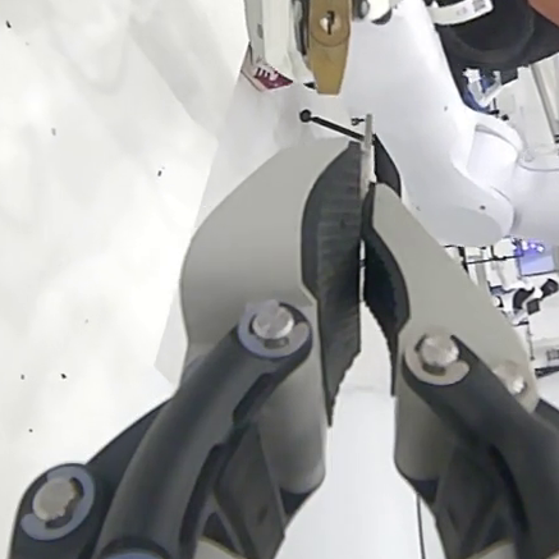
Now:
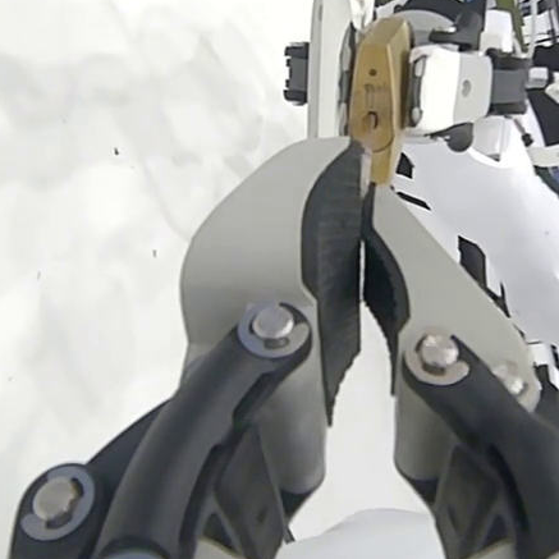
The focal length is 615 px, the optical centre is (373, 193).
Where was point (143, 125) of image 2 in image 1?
[39, 2]
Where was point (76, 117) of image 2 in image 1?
out of view
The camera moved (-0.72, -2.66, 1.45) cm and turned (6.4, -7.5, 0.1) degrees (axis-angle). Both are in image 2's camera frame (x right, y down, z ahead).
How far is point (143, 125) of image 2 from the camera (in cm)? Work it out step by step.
In image 1: (39, 2)
Lens distortion: too large to triangulate
Estimated depth ≈ 33.2 cm
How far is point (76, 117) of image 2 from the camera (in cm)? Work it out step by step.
In image 1: out of view, so can't triangulate
Estimated depth ≈ 28.4 cm
